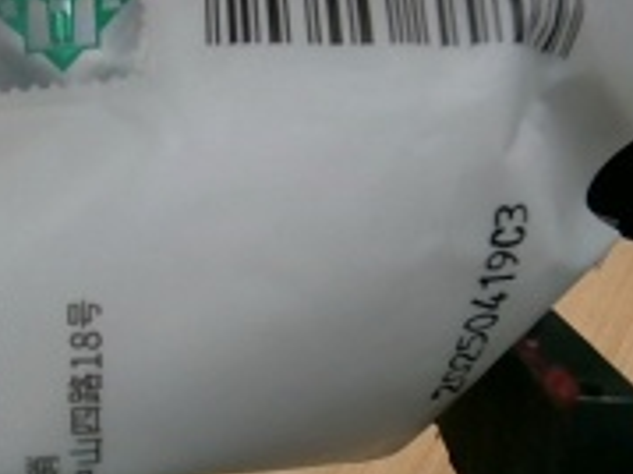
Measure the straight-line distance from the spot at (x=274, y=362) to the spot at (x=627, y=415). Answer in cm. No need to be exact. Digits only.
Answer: 3
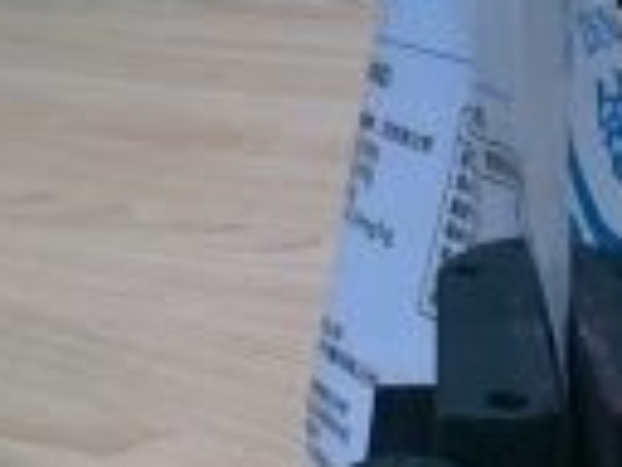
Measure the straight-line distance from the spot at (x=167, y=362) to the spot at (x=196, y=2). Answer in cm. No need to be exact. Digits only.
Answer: 35
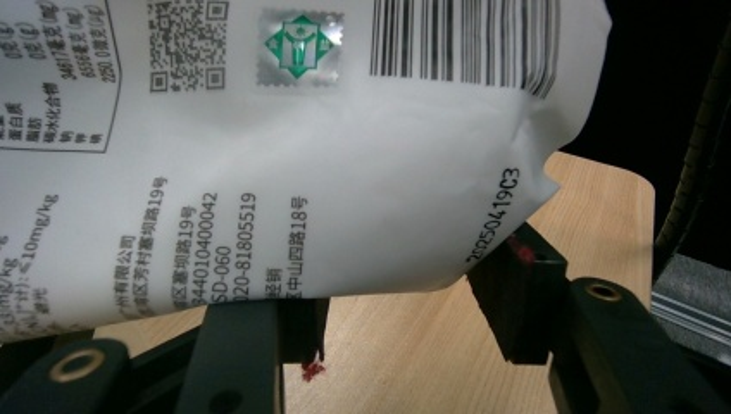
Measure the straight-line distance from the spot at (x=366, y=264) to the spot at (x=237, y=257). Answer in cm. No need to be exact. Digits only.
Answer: 2
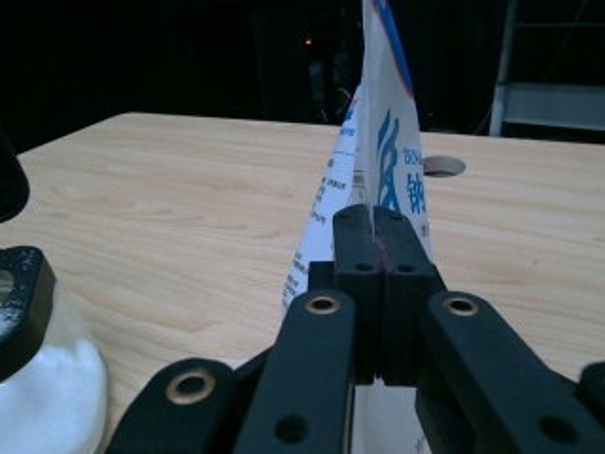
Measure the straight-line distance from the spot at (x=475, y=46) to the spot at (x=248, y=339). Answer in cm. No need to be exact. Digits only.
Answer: 173
